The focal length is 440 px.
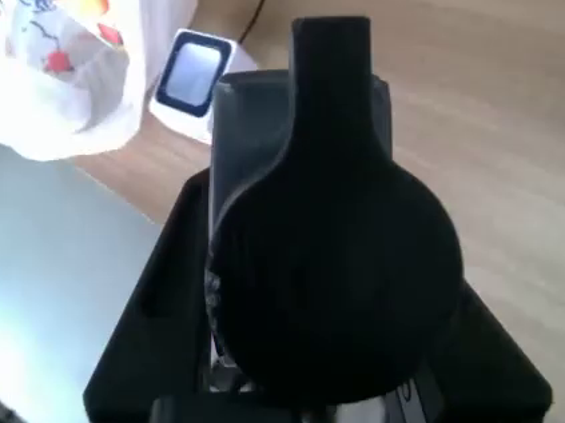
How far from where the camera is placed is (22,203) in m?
1.74

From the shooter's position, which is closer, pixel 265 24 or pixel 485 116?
pixel 485 116

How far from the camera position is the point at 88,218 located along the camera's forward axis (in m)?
1.59

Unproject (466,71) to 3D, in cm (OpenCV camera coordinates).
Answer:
(18.3, -14.1, 45.1)

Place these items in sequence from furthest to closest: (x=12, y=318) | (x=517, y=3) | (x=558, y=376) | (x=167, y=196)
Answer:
(x=12, y=318), (x=167, y=196), (x=517, y=3), (x=558, y=376)

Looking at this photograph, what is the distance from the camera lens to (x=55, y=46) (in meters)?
0.65

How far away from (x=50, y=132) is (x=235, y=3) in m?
0.30

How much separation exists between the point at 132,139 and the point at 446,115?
398 mm

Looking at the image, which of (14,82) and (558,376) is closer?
(558,376)

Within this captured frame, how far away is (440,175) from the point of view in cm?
43.7

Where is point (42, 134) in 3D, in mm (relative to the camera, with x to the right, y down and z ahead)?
(-315, -102, 543)

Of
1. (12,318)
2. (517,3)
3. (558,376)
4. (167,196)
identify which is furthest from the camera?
(12,318)

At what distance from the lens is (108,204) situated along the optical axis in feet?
5.15

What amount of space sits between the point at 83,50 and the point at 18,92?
0.14 m

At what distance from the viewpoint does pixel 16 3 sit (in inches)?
21.74

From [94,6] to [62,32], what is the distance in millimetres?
135

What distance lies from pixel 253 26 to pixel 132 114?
0.636 feet

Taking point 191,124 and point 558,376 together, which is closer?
point 558,376

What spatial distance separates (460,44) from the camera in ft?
1.51

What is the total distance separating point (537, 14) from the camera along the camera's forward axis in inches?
17.29

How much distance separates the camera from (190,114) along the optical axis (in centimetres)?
48.9

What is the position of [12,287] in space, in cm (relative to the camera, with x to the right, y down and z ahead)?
(-107.6, 30.5, 164.5)

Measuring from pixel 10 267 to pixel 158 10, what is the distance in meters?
1.56
